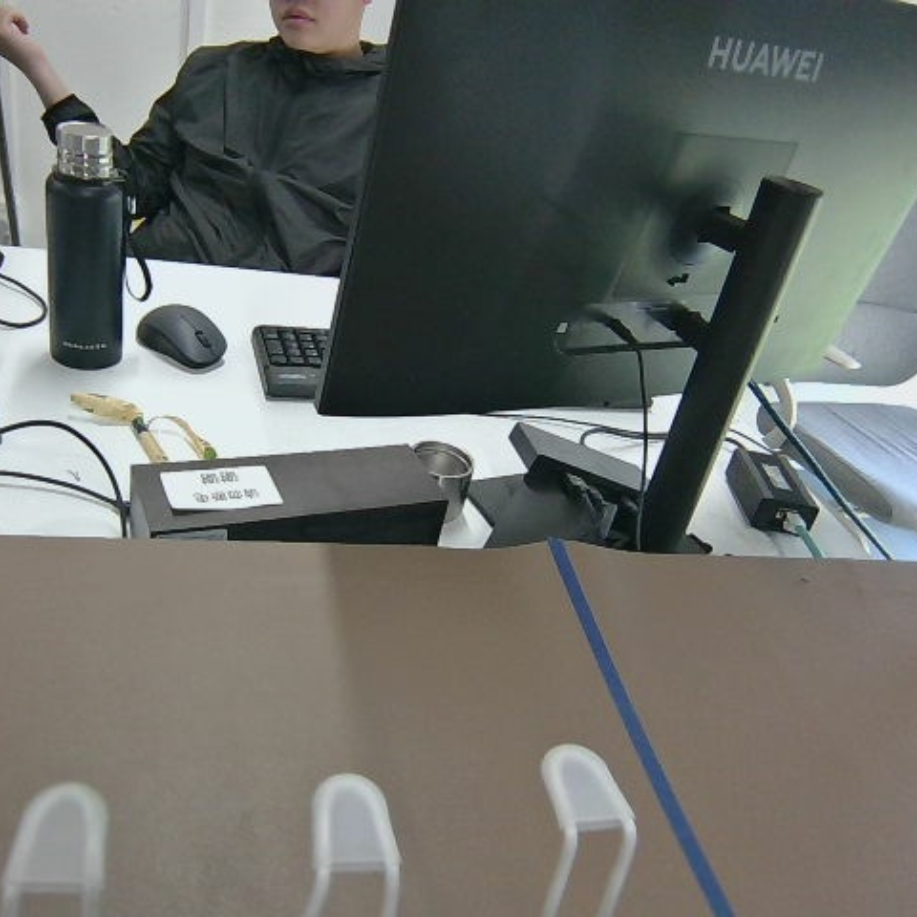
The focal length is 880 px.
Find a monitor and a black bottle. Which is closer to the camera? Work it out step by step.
Monitor: at (560, 142), depth: about 54.8 cm
Black bottle: at (85, 199), depth: about 79.2 cm
Depths: 54.8 < 79.2
Closer to the camera: monitor
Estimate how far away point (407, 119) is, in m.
0.501
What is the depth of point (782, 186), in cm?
56.4
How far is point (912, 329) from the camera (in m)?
1.860
